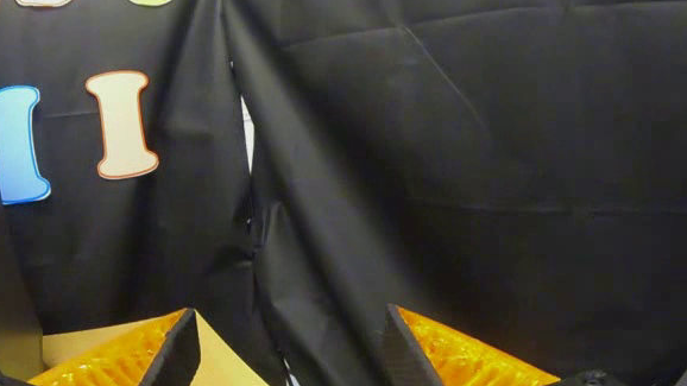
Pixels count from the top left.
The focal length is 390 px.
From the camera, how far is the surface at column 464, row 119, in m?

0.593 metres.

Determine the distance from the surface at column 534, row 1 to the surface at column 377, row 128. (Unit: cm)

38.9 centimetres.

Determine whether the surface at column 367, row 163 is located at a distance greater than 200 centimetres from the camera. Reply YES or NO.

NO.

